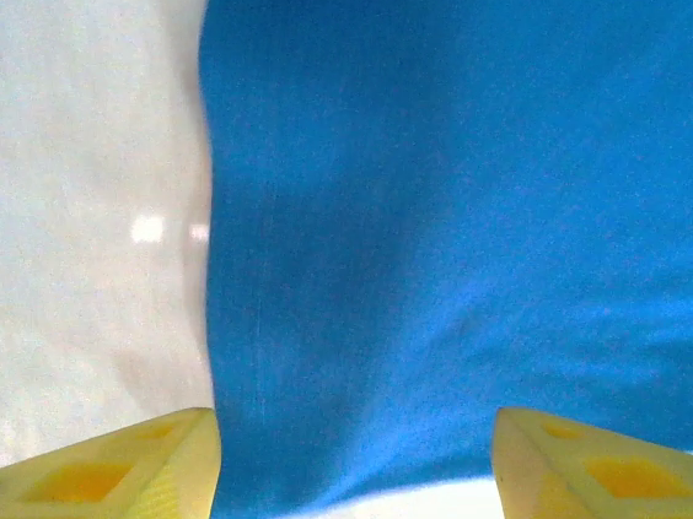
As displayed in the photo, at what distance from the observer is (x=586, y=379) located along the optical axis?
6.83 inches

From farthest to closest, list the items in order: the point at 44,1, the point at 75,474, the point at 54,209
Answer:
the point at 54,209 → the point at 44,1 → the point at 75,474

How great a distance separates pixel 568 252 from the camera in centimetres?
14.5

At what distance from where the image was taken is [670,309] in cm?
16.1

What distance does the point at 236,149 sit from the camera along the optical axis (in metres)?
0.119

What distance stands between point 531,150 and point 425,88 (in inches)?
1.35

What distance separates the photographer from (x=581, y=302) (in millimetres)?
156

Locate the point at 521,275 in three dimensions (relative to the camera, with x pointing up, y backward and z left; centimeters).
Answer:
(-0.5, -14.8, -5.4)

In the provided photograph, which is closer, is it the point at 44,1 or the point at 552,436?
the point at 552,436

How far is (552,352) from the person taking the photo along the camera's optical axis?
0.544ft

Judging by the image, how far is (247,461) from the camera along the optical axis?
17.3 cm

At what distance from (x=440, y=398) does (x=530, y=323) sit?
41 millimetres

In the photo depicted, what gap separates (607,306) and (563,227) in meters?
0.038

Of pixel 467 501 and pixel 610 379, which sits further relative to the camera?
pixel 467 501

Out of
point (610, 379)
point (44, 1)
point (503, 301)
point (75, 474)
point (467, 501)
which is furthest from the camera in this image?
point (467, 501)

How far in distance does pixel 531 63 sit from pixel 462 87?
0.059ft

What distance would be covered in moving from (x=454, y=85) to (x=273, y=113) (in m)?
0.044

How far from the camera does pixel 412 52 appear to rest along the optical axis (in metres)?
0.112

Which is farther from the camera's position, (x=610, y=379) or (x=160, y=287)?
(x=610, y=379)

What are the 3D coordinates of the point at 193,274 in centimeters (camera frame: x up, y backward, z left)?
(-0.4, -13.6, 4.3)

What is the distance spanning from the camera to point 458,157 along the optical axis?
126 mm

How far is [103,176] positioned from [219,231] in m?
0.031

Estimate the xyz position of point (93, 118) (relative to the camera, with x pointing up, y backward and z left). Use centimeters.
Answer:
(3.3, -11.2, 5.9)
